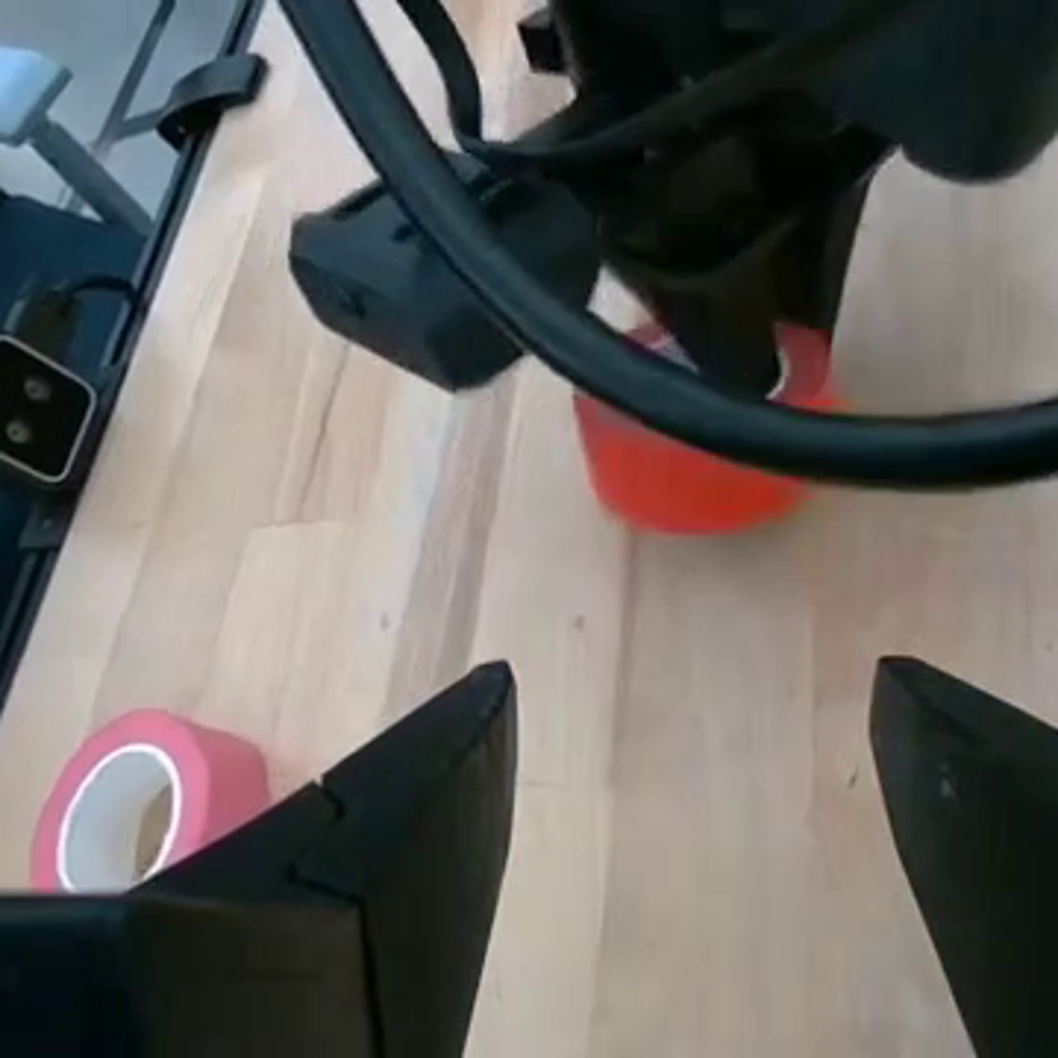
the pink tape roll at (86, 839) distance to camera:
261 millimetres.
